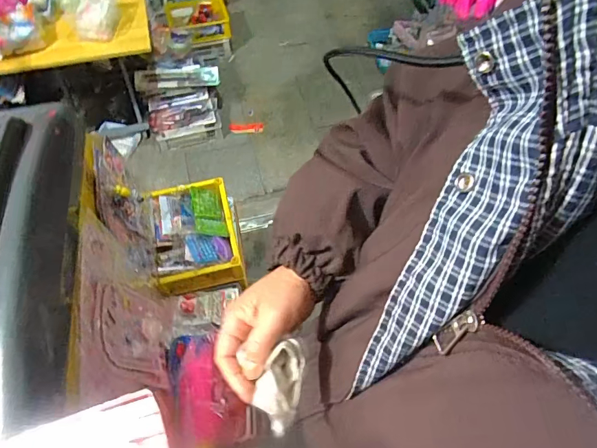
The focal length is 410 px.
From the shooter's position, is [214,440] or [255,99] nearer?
[214,440]

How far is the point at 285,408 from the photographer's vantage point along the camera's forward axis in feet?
1.09

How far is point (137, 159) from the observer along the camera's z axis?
1755 mm

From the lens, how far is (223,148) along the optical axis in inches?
72.28

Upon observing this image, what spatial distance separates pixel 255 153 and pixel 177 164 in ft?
1.15

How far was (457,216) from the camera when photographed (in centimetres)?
21.9

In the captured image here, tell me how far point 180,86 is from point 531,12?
67.65 inches

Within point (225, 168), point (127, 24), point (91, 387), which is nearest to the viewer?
point (91, 387)

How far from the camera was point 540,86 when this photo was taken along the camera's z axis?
0.19m

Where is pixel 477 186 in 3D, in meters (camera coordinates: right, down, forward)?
(0.093, -0.019, 0.215)

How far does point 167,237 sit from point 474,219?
3.204 feet

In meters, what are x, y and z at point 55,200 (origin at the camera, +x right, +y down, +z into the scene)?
(-0.429, -0.041, 0.732)

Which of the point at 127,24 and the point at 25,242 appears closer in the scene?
the point at 25,242

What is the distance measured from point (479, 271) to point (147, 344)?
2.287ft

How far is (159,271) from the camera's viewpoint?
1030mm

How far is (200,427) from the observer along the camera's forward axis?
837mm

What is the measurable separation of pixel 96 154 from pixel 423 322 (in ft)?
2.52

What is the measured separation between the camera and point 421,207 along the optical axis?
13.26 inches

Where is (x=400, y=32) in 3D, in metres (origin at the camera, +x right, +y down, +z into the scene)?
(0.486, -0.911, 1.972)

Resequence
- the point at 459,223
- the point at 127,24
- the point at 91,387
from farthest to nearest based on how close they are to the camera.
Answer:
the point at 127,24
the point at 91,387
the point at 459,223

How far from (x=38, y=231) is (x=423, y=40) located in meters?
1.81

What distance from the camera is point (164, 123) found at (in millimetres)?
1709
